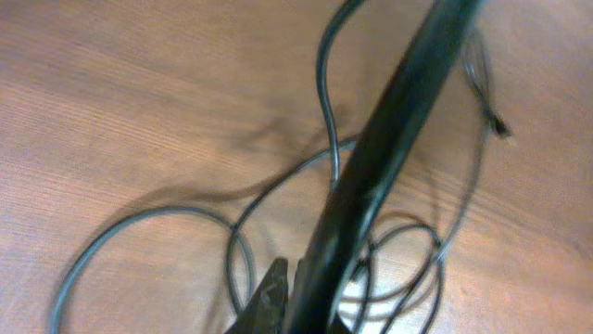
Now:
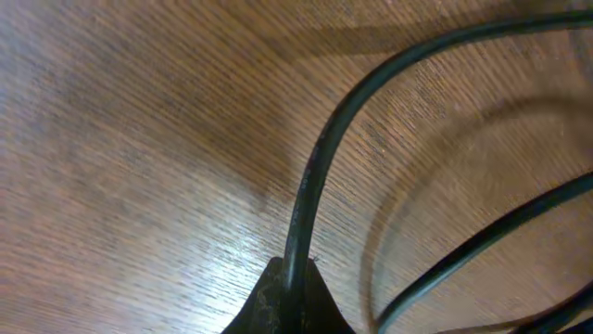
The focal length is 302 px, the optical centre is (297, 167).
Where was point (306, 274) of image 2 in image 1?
on the gripper
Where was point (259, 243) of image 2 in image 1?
hidden
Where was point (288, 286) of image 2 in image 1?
on the gripper
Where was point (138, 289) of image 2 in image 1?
out of view
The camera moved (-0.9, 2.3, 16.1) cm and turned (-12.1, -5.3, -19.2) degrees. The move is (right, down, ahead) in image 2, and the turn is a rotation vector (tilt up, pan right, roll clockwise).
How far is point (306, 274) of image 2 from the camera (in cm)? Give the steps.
Match in image 1: it moves with the camera, so can't triangulate
Depth by eye ~ 7.9 cm
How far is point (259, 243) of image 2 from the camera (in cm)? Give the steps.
Match in image 1: hidden, so can't triangulate
Depth by eye ~ 11.6 cm
